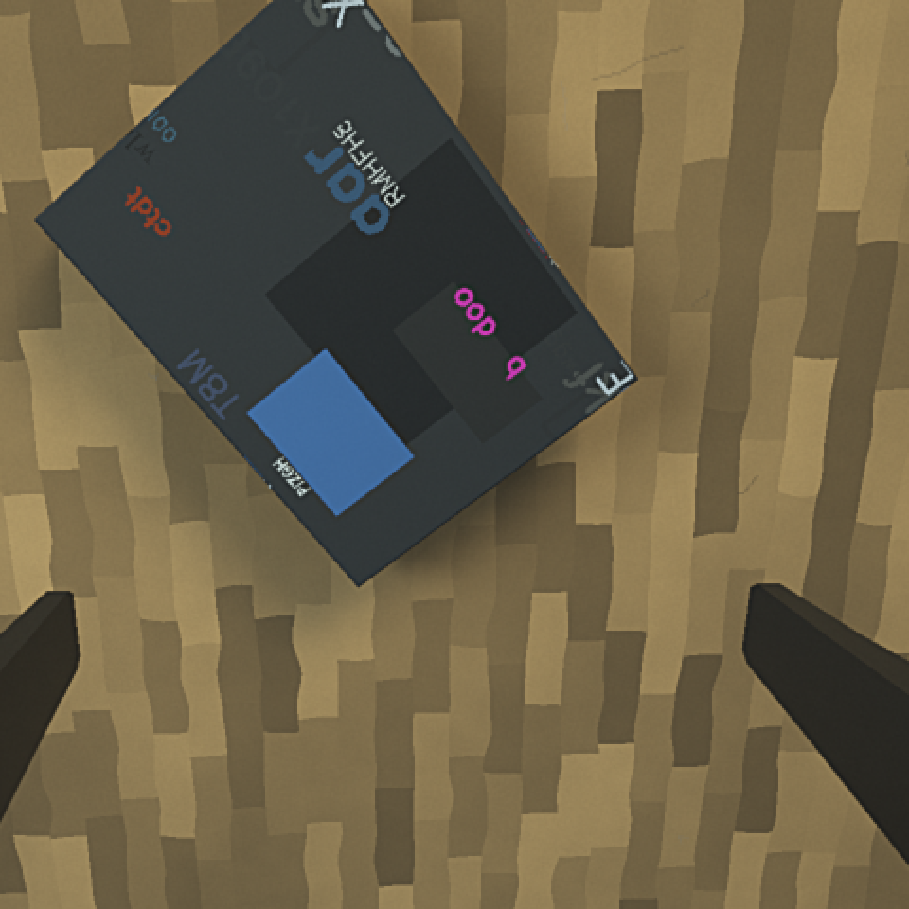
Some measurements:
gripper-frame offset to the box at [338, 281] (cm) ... 1.1 left, 4.4 up, 8.1 forward
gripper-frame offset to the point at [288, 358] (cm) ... 2.2 left, 2.6 up, 8.1 forward
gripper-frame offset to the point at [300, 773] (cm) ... 2.2 left, 10.7 down, 10.7 forward
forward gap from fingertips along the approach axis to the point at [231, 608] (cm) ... 10.7
